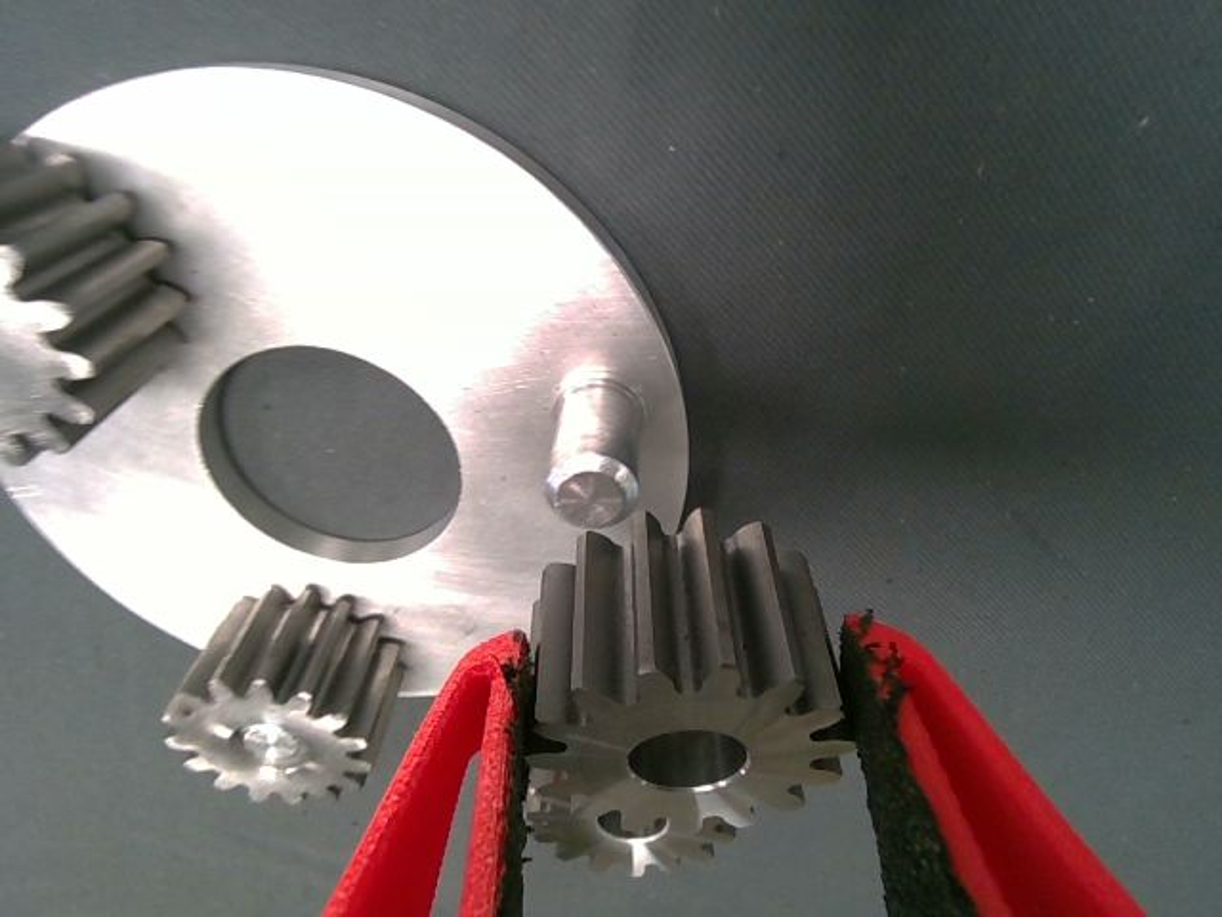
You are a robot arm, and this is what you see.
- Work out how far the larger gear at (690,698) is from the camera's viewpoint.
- 8 cm.
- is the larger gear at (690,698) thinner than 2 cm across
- No.
